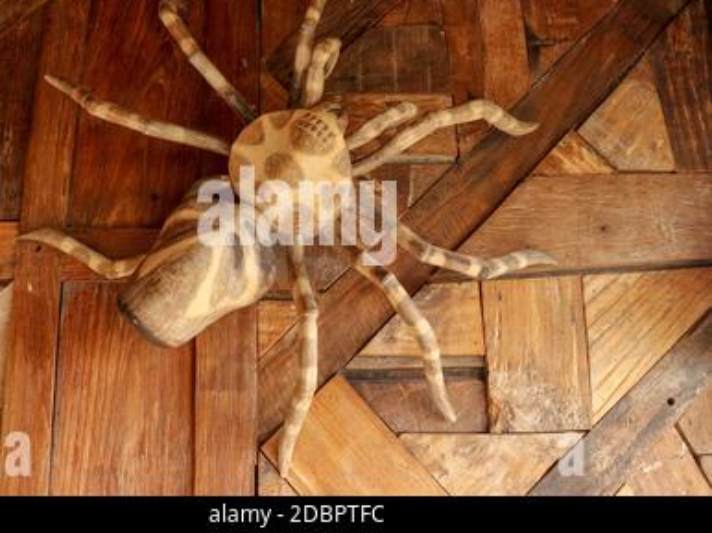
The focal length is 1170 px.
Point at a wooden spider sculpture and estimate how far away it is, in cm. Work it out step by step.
Position in the image: (286, 157)
Endpoints: (21, 238), (530, 124)
Size in the image = √((530 - 21)² + (238 - 124)²) = 522 px
Actual size ≈ 50.0 cm
Depth = focal length × actual size / size in the image = 1170 × 50.0 / 522 = 112.1 cm
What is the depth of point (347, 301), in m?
1.26
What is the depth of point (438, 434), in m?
1.24
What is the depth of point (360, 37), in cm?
132.0
